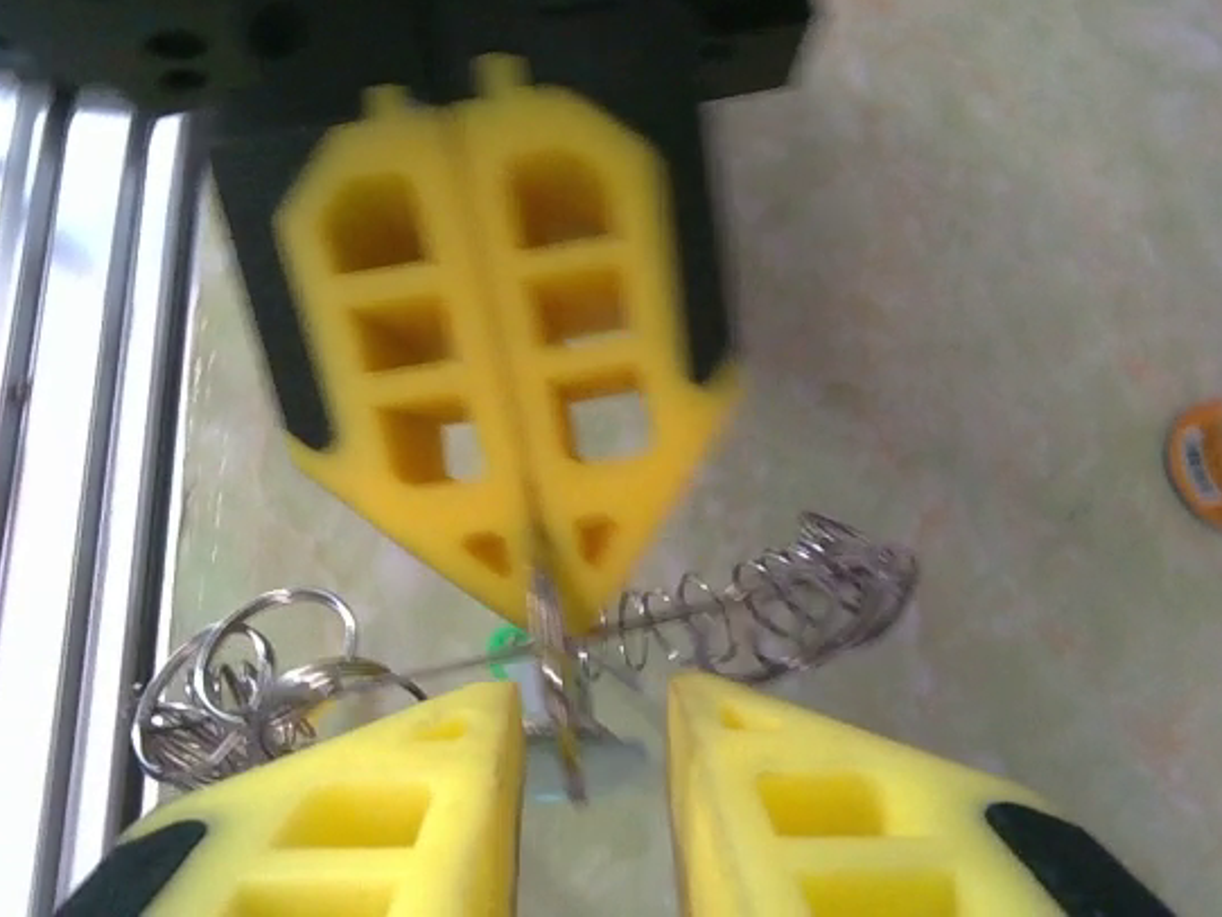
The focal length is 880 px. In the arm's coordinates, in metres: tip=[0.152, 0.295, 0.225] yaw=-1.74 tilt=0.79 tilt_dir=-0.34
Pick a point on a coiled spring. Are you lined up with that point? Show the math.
Coiled spring: pixel (764, 613)
Where the gripper would land, going straight down: (491, 703)
Gap right in the picture: about 0.095 m
Gap up in the picture: about 0.027 m
Picture right, in the arm's axes = (cos(yaw), sin(yaw)) = (cos(-1.74), sin(-1.74)) = (-0.168, -0.986)
Picture up, in the arm's axes = (-sin(yaw), cos(yaw)) = (0.986, -0.168)
Move = gap right * picture right + gap up * picture up = 0.095 * (-0.168, -0.986) + 0.027 * (0.986, -0.168) = (0.011, -0.098) m
Goal = tip + move = (0.152, 0.295) + (0.011, -0.098) = (0.163, 0.197) m
Distance to move = sqrt(0.011^2 + (-0.098)^2) = 0.099 m
Lined up (within 0.02 m)? 0.099 >= 0.02, so no
